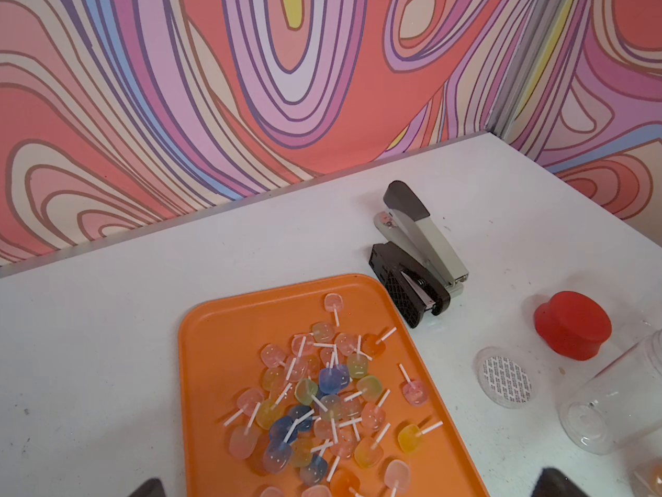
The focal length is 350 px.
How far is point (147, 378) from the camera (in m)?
0.32
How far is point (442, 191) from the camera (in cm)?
55.2
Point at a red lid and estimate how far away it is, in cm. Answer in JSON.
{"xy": [572, 321], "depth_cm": 37.8}
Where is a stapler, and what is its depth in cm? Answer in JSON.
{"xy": [419, 268], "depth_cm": 40.4}
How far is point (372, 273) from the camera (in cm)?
43.0
